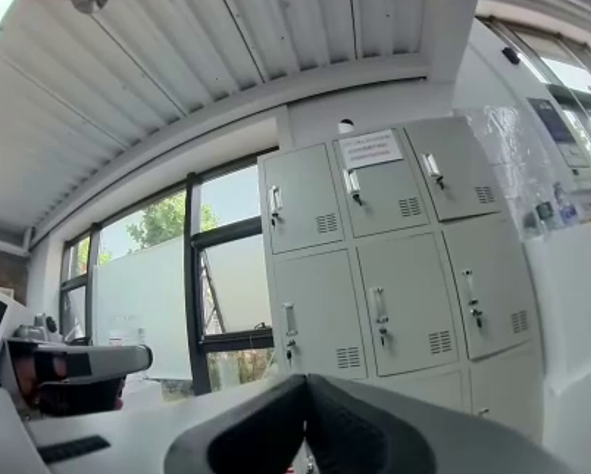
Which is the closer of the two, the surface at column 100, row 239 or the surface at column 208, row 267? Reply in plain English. The closer one is the surface at column 208, row 267.
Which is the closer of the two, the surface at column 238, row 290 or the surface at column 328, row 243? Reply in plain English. The closer one is the surface at column 328, row 243.
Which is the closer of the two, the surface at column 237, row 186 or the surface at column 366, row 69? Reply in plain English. The closer one is the surface at column 366, row 69.
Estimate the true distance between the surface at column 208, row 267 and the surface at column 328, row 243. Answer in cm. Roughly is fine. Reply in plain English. About 144 centimeters.
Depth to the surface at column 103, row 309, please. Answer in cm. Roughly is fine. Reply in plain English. It's about 208 centimeters away.
